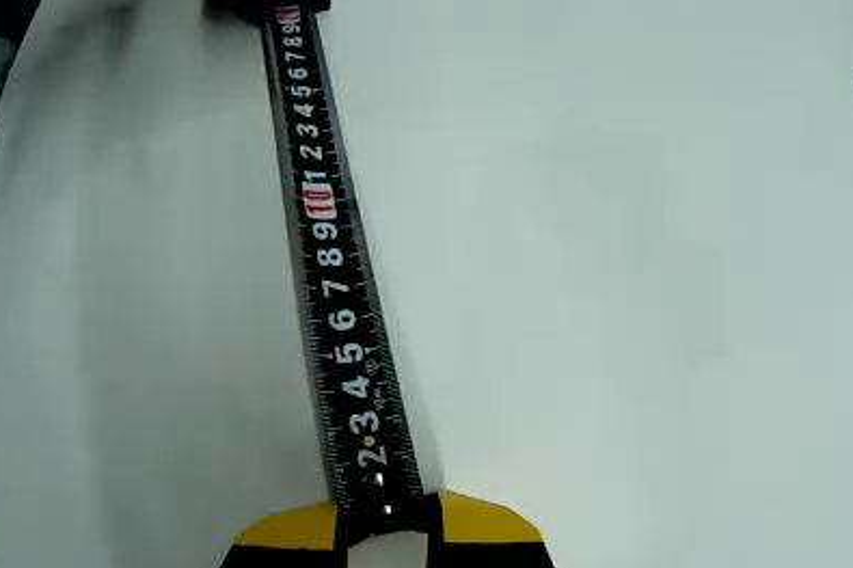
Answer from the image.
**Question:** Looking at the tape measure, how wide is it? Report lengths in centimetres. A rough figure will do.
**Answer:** 2 cm

